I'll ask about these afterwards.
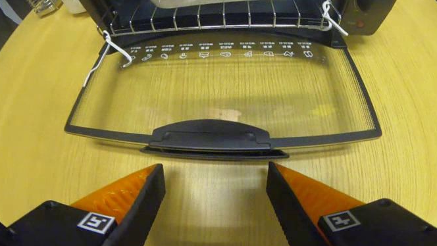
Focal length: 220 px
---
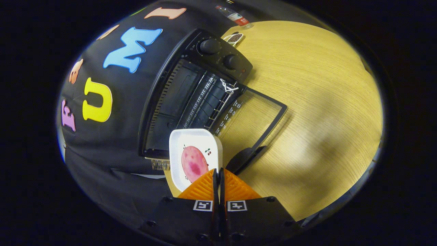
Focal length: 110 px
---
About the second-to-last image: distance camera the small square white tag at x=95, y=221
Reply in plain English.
Measured from the camera, the small square white tag at x=95, y=221 is 0.072 m away.
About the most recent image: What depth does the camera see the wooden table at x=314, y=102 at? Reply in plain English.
The depth at the wooden table at x=314, y=102 is 0.143 m.
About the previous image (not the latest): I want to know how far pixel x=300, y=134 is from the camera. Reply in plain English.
Pixel x=300, y=134 appears at a camera distance of 0.181 m.
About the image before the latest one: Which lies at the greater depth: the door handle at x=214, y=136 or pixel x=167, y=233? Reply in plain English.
Depth comparison of the door handle at x=214, y=136 and pixel x=167, y=233: the farther is pixel x=167, y=233.
